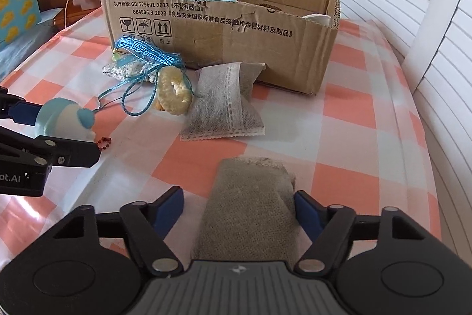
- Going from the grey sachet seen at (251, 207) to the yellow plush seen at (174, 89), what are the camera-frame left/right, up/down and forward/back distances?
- left by 6.0 cm / up by 8.1 cm / forward by 5.4 cm
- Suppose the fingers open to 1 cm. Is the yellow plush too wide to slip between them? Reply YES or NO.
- YES
